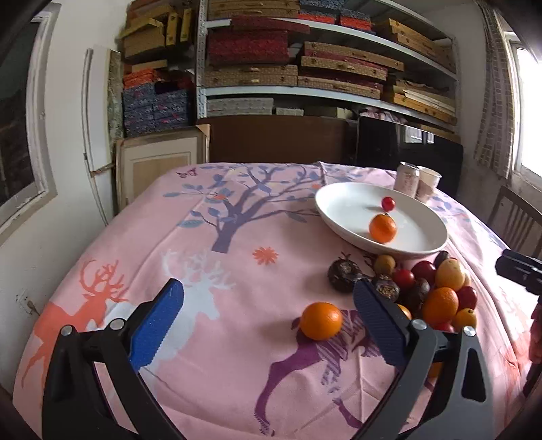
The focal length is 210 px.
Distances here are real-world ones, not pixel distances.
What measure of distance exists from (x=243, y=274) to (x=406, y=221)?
0.33 metres

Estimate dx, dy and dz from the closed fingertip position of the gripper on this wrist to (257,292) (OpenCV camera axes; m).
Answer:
(-0.011, 0.040, 0.085)

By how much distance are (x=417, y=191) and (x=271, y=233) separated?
1.381ft

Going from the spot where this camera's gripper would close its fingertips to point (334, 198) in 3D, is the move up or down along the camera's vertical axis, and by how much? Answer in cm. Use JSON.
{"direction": "up", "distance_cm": 8.2}

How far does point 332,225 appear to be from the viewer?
0.28 metres

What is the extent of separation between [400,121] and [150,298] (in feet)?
5.37

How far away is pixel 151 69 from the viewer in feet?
3.13

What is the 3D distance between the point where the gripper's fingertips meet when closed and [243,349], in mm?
83

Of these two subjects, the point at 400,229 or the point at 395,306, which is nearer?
the point at 395,306

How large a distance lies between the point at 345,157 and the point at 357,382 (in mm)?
1217

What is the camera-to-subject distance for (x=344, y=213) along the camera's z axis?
361 millimetres

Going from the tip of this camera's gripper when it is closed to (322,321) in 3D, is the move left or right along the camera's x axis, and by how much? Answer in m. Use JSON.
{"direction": "right", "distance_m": 0.045}

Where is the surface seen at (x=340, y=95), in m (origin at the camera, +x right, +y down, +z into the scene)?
(0.428, -0.754, 1.014)

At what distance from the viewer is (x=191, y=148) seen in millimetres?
1077

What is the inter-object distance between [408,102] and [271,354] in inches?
58.04

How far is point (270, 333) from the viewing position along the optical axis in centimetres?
17.3

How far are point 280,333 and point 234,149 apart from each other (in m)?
1.12

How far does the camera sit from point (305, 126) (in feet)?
3.57

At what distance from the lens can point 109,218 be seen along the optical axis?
1123 millimetres

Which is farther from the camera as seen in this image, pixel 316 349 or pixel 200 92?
pixel 200 92

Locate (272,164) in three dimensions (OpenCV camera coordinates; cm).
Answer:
(1.2, -17.7, 61.0)

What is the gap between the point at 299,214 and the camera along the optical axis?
1.188 ft

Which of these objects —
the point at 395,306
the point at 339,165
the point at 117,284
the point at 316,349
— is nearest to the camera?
the point at 395,306

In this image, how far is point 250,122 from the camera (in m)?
1.08

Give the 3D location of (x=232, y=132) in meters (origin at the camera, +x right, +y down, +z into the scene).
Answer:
(-0.206, -0.521, 1.104)

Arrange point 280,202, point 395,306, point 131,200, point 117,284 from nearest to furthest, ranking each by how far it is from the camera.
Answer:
point 395,306 → point 117,284 → point 280,202 → point 131,200

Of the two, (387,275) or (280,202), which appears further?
(280,202)
